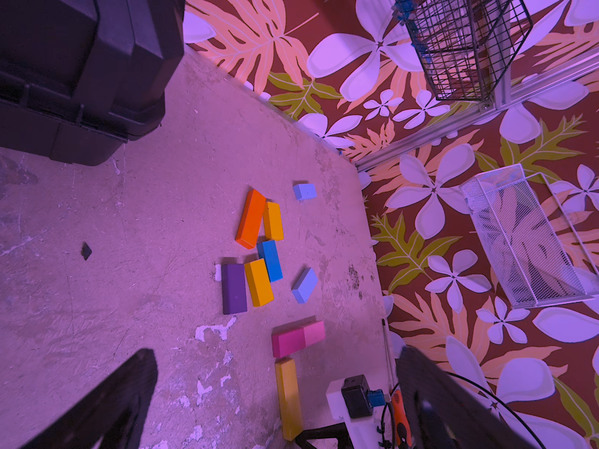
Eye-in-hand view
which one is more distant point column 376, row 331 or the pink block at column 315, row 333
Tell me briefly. Point column 376, row 331 is more distant.
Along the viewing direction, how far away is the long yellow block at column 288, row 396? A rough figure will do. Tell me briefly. Somewhere near 36 cm.
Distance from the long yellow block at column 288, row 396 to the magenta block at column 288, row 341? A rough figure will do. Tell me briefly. I get 7 cm.
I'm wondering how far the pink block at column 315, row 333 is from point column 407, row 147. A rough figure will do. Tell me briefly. I get 63 cm.
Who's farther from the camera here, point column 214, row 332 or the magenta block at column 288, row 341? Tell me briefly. The more distant is the magenta block at column 288, row 341.
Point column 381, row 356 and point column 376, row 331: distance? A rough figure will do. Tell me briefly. Close to 5 cm.
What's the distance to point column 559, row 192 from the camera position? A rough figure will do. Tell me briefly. It's about 60 cm away.
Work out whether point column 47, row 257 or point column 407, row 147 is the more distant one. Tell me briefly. Looks like point column 407, row 147.
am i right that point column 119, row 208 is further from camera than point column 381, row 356 No.
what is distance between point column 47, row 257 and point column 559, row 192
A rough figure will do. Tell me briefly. The distance is about 89 cm.
